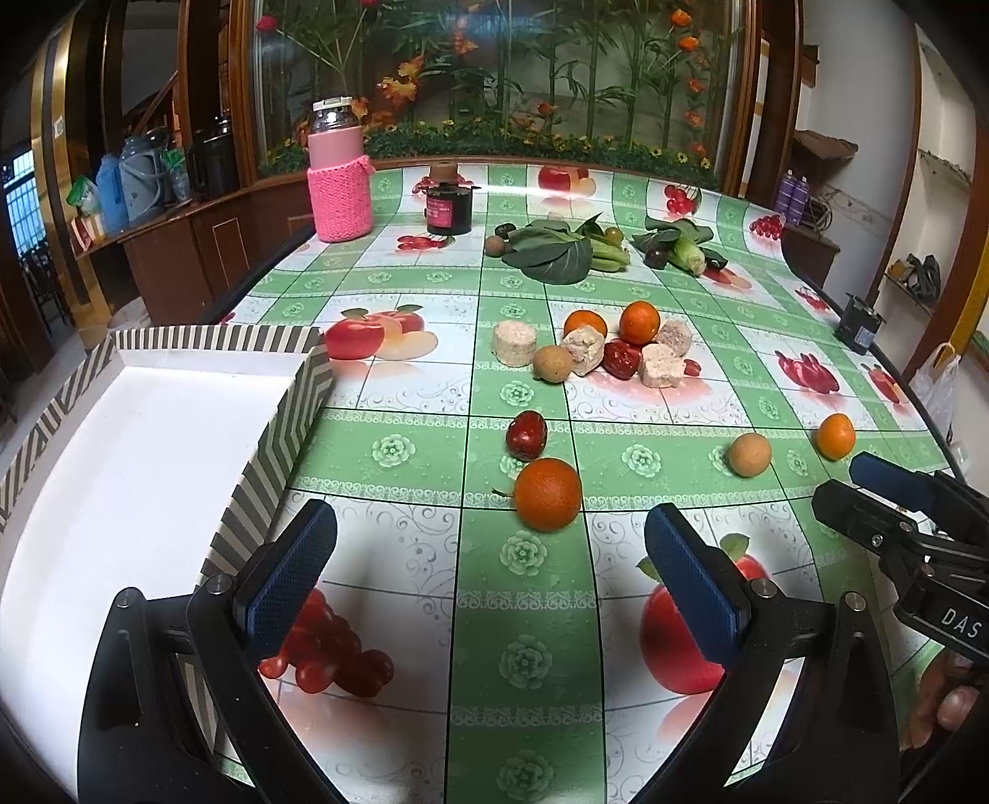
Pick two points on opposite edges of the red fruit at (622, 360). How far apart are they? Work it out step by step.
Physical span ~ 2.5 cm
Endpoints: (604, 351), (638, 368)
Span in pixels = sqrt((638 - 604)**2 + (368 - 351)**2) = 38 px
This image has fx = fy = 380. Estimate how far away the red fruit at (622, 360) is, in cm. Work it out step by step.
Depth = focal length * physical span / span in pixels = 380 * 2.5 / 38 = 25.0 cm
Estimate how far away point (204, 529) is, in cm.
14.0
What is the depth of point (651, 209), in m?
0.52
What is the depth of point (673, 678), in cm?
11.1
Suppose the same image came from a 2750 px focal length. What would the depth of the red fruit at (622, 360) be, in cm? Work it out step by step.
Depth = focal length * physical span / span in pixels = 2750 * 2.5 / 38 = 180.9 cm
